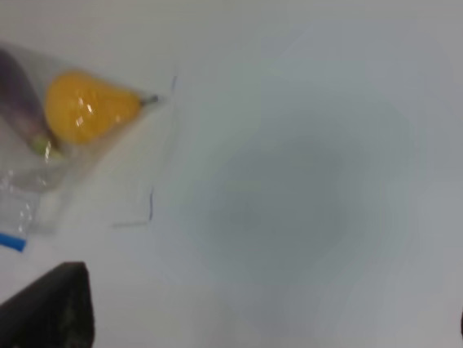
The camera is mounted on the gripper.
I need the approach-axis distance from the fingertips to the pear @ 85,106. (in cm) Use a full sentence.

The fingertips would come level with the pear @ 85,106 after a forward move of 37.4 cm.

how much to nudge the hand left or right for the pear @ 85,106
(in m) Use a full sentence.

Compared with the fingertips, the pear @ 85,106 sits off to the side by 0.162 m left.

